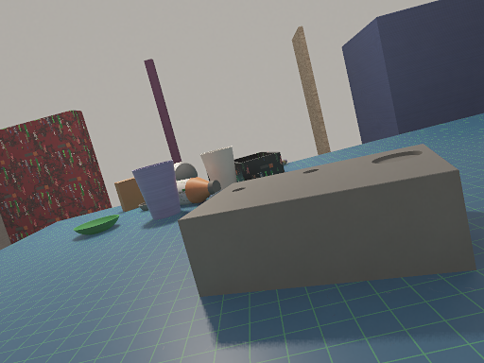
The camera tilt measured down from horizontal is 8°.
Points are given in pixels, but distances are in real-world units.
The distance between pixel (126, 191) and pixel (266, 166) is 379 mm.
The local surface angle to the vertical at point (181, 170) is 1°.
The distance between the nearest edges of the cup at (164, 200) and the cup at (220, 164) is 87 mm.
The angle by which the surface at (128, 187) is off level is 90°.
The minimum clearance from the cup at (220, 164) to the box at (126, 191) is 214 mm.
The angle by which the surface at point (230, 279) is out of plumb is 0°.
